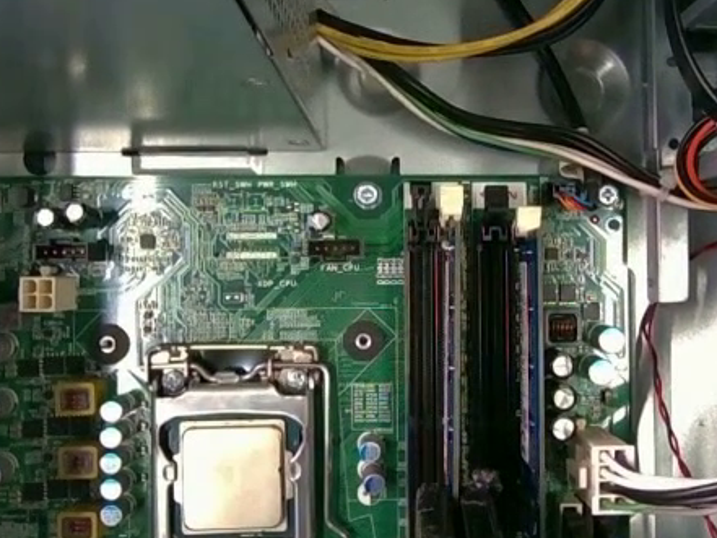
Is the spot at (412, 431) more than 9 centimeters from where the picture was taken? Yes.
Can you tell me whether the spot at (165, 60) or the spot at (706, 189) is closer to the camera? The spot at (165, 60).
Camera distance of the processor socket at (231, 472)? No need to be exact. 19 centimeters.
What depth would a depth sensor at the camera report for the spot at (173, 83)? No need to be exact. 13 centimeters.
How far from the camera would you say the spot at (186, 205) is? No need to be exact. 20 centimeters.
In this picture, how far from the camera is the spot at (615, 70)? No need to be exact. 20 centimeters.
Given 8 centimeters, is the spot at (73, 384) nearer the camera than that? No.
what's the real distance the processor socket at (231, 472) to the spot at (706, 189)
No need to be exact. 16 centimeters.
